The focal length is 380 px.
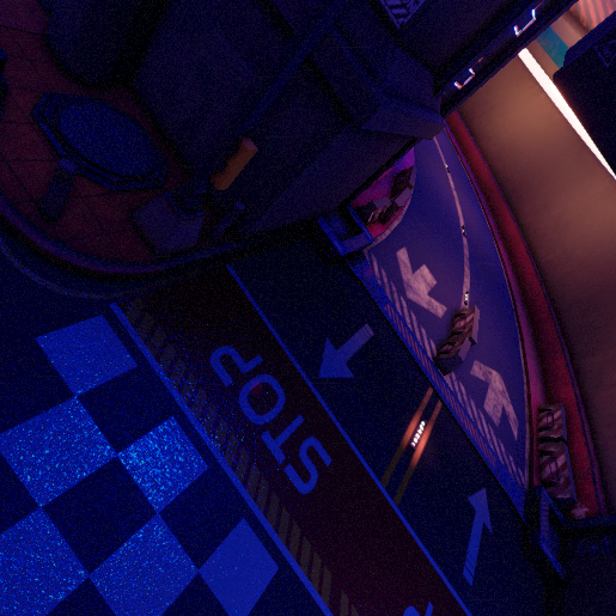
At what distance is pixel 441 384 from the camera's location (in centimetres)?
1158

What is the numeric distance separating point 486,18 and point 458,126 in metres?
35.2

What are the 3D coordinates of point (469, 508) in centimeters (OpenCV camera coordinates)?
(416, 517, 950)

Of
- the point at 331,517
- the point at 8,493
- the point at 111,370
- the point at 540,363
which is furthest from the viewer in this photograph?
the point at 540,363

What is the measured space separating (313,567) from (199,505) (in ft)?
7.26

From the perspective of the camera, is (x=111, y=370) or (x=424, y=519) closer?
(x=111, y=370)

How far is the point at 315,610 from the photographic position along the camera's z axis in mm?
5593

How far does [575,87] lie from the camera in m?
3.44

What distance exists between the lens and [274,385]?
23.7ft

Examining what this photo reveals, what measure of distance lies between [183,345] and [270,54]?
506 cm

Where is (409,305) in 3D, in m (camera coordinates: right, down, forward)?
(3.49, -0.06, 12.92)

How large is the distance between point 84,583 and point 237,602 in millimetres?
1952

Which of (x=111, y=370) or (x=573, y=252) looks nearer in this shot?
(x=111, y=370)

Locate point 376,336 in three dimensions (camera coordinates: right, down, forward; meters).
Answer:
(1.91, 0.81, 10.51)

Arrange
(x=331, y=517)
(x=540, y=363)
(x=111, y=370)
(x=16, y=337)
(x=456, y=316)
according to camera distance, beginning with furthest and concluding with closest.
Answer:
(x=540, y=363), (x=456, y=316), (x=331, y=517), (x=111, y=370), (x=16, y=337)

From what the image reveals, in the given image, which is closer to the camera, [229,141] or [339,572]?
[229,141]

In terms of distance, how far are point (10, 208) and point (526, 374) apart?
64.5 ft

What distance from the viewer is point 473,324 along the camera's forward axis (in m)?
13.8

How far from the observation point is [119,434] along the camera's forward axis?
199 inches

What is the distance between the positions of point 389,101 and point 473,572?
9876 mm

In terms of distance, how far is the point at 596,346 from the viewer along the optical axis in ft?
62.6

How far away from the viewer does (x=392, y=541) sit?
727 cm

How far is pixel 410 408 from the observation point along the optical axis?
9934 mm
